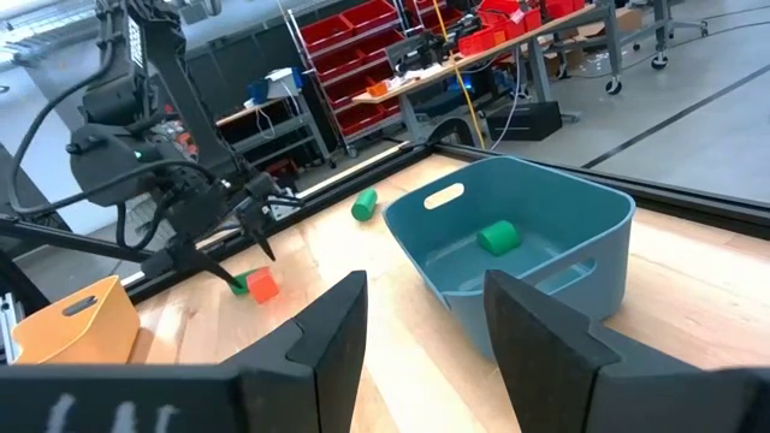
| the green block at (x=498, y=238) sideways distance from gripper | 10.3 cm right |
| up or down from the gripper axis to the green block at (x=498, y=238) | down |
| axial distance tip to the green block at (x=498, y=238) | 26.7 cm |
